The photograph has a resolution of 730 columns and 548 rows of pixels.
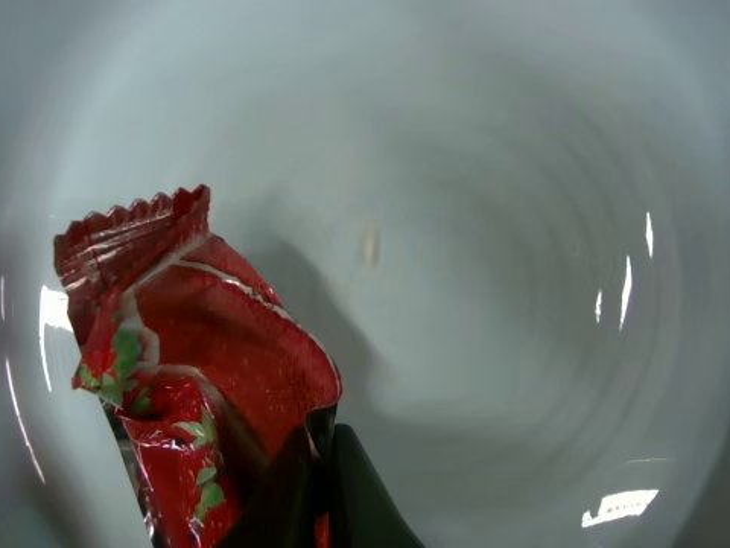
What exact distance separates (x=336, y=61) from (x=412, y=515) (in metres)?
0.10

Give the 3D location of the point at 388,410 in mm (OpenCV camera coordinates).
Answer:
(5, 29, 104)

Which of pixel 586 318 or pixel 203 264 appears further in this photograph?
pixel 586 318

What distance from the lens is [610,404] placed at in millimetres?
113

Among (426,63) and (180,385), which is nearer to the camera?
(180,385)

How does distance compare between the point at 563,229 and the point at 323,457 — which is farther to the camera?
the point at 563,229

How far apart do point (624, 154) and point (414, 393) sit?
0.227 feet

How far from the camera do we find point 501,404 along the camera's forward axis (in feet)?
0.36

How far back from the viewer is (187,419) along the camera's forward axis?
7.8cm

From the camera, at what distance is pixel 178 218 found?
7.7 centimetres

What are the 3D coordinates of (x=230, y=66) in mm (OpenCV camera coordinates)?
(-27, -41, 97)

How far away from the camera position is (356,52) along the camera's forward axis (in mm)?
101

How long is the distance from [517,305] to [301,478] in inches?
2.41

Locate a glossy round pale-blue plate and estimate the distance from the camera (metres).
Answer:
(525, 229), 0.109 metres

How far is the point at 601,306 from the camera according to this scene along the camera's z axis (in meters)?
0.11

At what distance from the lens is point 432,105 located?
104 mm

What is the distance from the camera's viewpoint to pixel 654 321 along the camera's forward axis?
11.4cm

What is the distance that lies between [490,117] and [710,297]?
0.06m
